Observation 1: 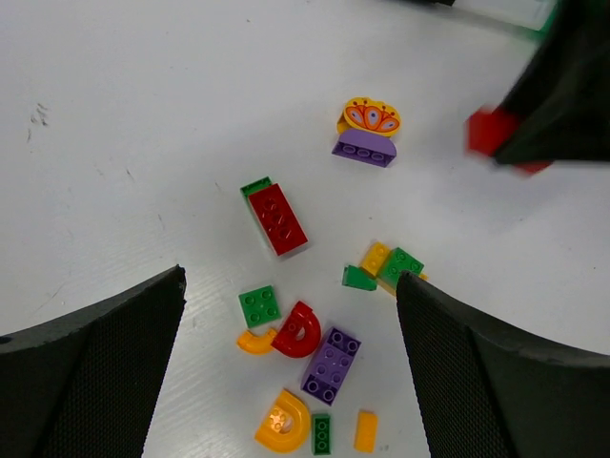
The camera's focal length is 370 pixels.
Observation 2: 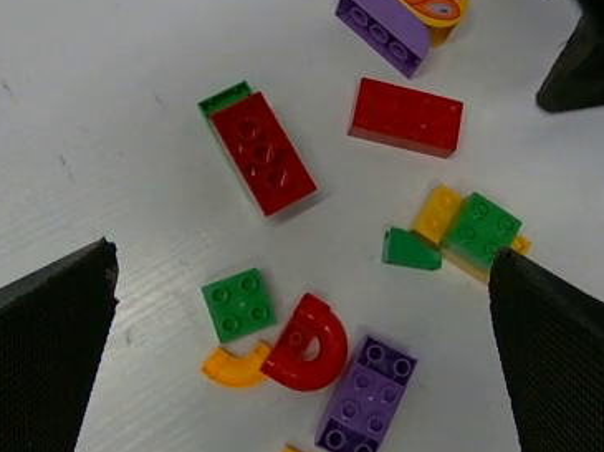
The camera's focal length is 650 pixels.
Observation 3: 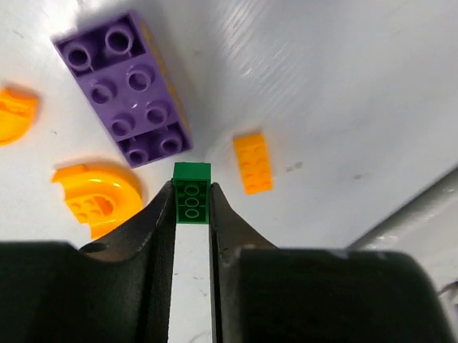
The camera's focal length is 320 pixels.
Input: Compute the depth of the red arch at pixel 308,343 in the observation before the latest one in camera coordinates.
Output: ~348 mm
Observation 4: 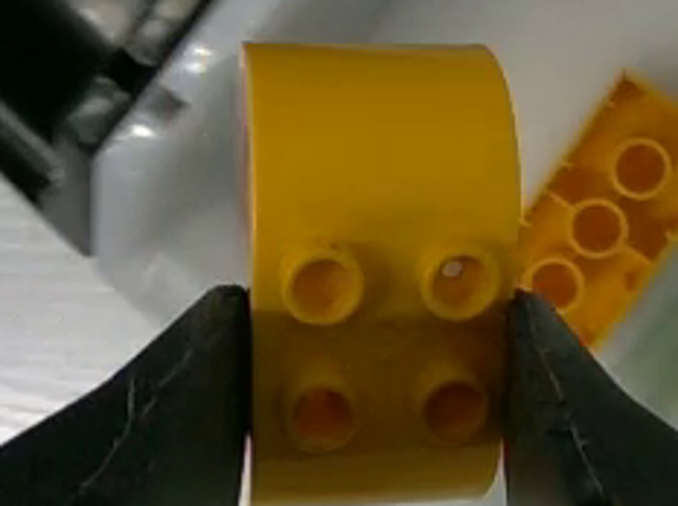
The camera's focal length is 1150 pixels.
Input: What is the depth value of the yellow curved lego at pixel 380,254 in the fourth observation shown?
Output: ~135 mm
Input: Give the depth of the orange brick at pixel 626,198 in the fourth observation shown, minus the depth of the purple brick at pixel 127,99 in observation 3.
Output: 122 mm
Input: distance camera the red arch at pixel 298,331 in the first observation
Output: ~347 mm
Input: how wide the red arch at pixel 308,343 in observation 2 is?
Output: ~39 mm
